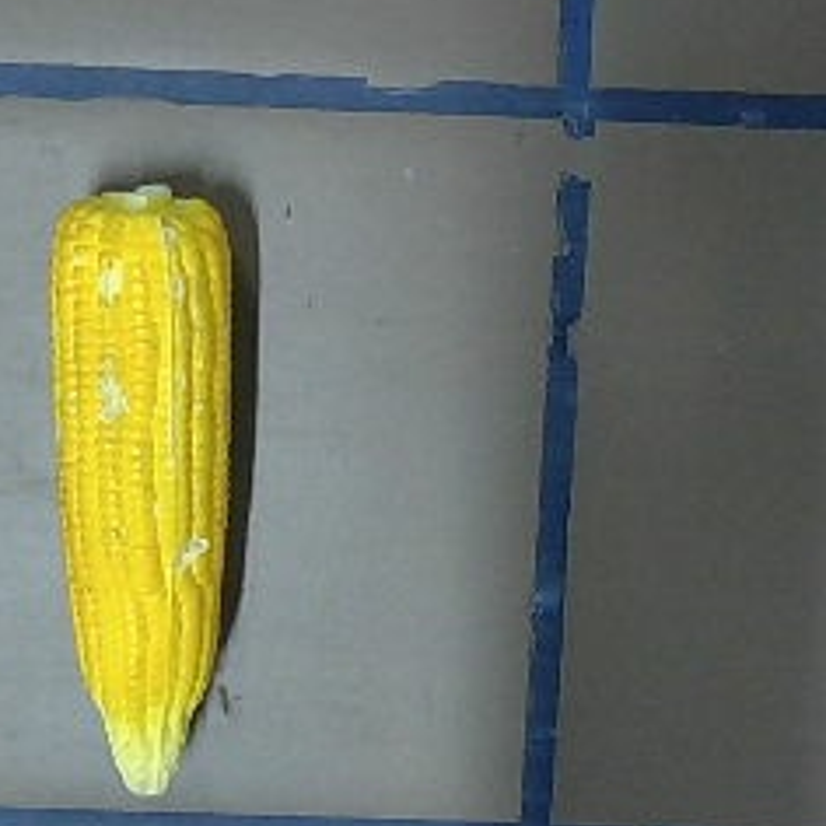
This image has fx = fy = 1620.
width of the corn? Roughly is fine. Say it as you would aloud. five centimetres
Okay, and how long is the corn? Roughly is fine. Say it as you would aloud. eighteen centimetres
